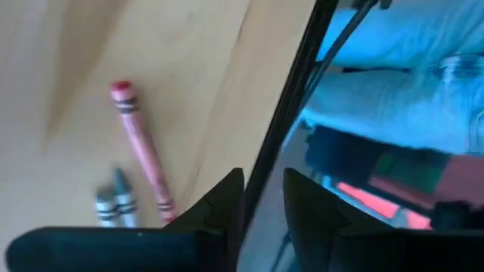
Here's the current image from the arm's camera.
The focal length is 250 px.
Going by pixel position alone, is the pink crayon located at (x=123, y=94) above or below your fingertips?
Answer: above
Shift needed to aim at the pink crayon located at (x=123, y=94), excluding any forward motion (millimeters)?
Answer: 66 left; 35 up
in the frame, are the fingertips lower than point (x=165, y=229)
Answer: no
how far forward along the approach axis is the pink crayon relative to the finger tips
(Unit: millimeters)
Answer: 18
